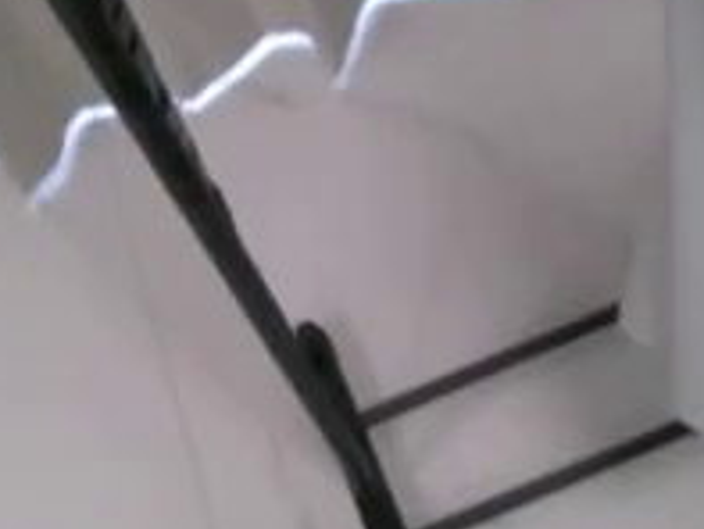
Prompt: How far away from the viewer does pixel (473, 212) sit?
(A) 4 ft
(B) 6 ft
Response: A

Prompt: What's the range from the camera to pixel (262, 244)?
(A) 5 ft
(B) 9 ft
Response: A

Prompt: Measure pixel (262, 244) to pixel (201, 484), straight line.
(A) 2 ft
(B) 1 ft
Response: B

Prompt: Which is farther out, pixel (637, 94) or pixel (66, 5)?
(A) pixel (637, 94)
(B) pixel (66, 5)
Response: A

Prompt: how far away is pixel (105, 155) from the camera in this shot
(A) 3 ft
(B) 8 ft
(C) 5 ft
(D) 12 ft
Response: C

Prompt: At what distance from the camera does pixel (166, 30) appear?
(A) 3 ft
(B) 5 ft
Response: B

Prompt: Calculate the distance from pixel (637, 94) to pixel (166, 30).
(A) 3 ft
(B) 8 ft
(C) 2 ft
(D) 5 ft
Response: C

